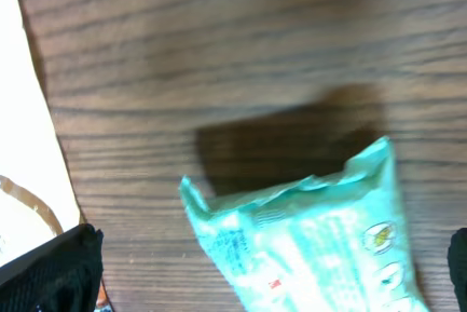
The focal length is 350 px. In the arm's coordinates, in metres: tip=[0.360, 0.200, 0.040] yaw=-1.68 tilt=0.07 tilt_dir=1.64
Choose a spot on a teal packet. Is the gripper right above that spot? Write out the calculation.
Teal packet: pixel (303, 240)
Where the gripper would land: (286, 201)
Error right in the picture ~ 0.005 m
Error up in the picture ~ -0.012 m
Picture right, in the arm's axes = (cos(yaw), sin(yaw)) = (cos(-1.68), sin(-1.68)) = (-0.109, -0.994)
Picture up, in the arm's axes = (-sin(yaw), cos(yaw)) = (0.994, -0.109)
Move = error right * picture right + error up * picture up = 0.005 * (-0.109, -0.994) + (-0.012) * (0.994, -0.109) = (-0.012, -0.004) m
Target = tip + move = (0.360, 0.200) + (-0.012, -0.004) = (0.348, 0.196) m
Distance to move = sqrt((-0.012)**2 + (-0.004)**2) = 0.013 m
Lined up (within 0.02 m)? 0.013 < 0.02, so yes
